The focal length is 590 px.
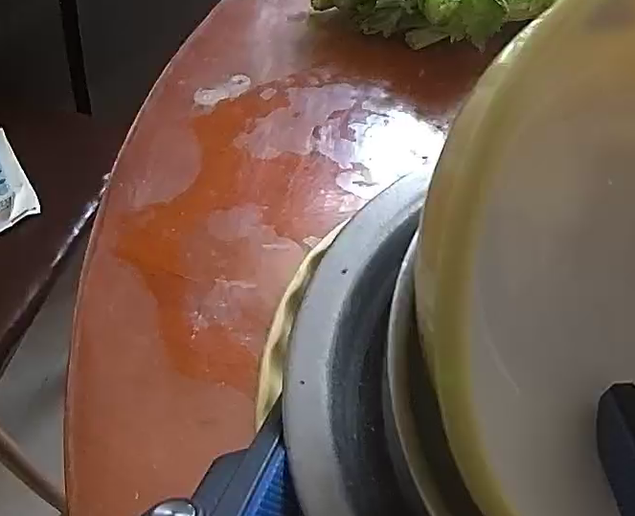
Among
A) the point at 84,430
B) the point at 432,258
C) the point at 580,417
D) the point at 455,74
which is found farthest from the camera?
the point at 455,74

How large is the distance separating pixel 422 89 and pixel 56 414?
0.93 meters

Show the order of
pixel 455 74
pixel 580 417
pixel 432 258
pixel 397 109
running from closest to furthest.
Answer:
pixel 432 258 < pixel 580 417 < pixel 397 109 < pixel 455 74

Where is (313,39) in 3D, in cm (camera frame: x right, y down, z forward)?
(-0.6, -12.6, 32.9)

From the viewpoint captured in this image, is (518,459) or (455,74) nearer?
(518,459)

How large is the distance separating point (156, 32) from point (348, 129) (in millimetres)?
909

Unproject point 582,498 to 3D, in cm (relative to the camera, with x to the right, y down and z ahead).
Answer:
(4.4, 4.3, 8.9)

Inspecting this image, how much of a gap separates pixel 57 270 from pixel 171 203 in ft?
1.51

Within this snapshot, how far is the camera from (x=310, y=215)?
237mm

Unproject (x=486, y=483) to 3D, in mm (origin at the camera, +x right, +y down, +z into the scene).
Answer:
(23, 33, 79)

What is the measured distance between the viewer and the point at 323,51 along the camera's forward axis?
322mm

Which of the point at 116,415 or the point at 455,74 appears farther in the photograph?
the point at 455,74

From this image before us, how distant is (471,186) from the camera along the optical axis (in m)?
0.07

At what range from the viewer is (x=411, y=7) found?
0.31 m

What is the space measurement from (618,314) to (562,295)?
15mm

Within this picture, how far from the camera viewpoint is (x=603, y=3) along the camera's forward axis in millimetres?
70

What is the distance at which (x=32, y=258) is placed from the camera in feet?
2.03

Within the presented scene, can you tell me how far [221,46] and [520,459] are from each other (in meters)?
0.29

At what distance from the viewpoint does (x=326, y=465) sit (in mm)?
98

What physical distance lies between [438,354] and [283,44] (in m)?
0.28

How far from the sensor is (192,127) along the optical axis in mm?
268

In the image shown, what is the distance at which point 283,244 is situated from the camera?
226 millimetres

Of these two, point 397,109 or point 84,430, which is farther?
point 397,109
